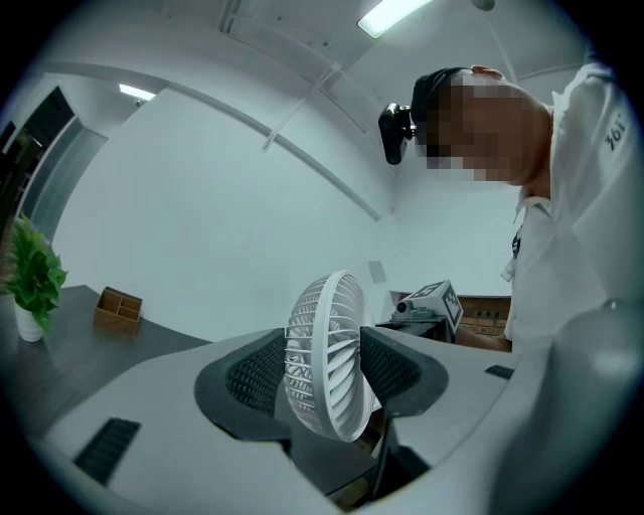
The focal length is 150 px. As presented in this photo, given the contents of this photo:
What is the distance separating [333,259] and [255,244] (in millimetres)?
590

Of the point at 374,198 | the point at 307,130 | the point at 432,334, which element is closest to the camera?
the point at 432,334

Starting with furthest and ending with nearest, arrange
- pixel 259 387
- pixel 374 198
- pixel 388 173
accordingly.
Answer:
pixel 388 173 → pixel 374 198 → pixel 259 387

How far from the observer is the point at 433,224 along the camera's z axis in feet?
4.070

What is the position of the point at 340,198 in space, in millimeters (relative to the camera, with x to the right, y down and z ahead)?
(173, -506, 1280)

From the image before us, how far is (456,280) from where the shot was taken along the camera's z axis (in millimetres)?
941

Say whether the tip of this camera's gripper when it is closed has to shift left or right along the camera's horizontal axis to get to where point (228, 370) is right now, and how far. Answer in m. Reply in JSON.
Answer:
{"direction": "left", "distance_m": 0.044}

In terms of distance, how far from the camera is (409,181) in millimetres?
1632

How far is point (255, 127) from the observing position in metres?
0.871

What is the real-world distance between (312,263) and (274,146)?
91.6 cm

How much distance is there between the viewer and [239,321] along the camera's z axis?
77.0 centimetres

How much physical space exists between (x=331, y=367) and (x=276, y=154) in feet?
4.091

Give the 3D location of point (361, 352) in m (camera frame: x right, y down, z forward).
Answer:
(0.027, 0.064, 0.090)

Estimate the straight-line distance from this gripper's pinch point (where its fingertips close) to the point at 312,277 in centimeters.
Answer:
95.8

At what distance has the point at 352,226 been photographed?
133.5cm

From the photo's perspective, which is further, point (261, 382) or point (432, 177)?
point (432, 177)

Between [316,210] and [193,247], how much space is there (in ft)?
2.761

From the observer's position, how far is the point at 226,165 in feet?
2.542

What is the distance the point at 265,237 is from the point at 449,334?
92.6 centimetres

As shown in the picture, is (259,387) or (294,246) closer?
(259,387)

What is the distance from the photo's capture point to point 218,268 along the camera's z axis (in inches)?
28.96

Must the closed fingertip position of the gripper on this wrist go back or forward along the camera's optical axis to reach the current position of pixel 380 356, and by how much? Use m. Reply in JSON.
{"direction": "back", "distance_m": 0.039}

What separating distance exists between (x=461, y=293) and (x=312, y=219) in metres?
1.251

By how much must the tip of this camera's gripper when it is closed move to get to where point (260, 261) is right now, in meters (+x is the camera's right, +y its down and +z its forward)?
(-0.368, -0.025, 0.759)

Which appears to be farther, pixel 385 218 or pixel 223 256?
pixel 385 218

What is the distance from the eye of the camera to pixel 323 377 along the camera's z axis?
0.224ft

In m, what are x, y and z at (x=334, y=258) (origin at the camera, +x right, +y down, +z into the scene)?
(0.107, 0.014, 1.188)
